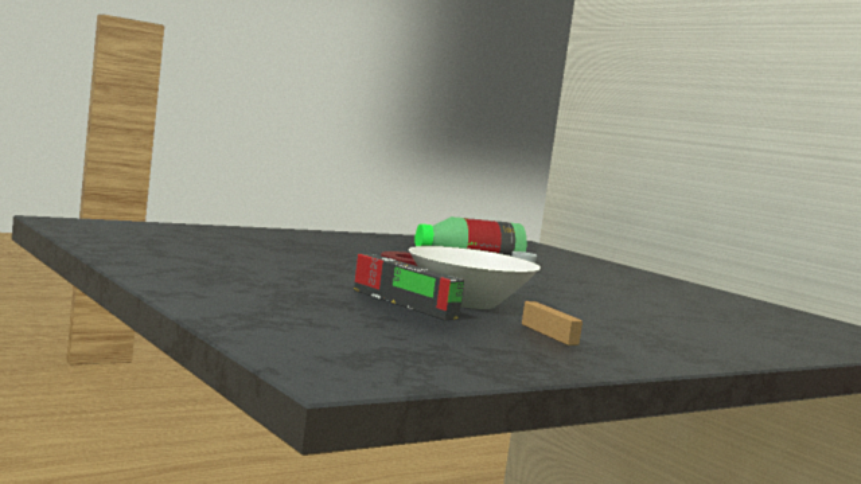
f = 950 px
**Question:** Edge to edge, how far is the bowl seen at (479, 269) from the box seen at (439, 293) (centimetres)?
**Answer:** 1 cm

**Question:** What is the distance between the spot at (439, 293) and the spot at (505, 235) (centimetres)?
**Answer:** 37 cm

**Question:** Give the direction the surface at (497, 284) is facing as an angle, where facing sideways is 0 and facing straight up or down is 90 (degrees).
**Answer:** 40°

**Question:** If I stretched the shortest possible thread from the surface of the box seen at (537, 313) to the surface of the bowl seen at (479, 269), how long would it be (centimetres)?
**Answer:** 3 cm

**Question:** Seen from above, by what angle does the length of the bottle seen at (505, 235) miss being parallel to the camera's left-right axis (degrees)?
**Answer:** 19°

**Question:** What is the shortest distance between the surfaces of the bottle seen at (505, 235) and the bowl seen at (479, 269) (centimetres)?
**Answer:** 19 cm

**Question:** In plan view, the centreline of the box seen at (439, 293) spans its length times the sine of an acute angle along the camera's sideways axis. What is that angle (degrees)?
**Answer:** 46°

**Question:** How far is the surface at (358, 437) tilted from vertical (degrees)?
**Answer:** 0°

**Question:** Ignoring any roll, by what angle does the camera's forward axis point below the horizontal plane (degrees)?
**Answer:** 7°

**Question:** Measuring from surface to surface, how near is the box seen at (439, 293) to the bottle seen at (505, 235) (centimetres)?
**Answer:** 25 cm

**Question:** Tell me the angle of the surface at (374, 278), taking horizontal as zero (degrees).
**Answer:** 90°

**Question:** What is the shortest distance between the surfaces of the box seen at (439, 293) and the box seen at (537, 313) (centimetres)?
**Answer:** 6 cm

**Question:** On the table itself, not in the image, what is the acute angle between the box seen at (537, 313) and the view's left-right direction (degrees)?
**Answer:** 63°

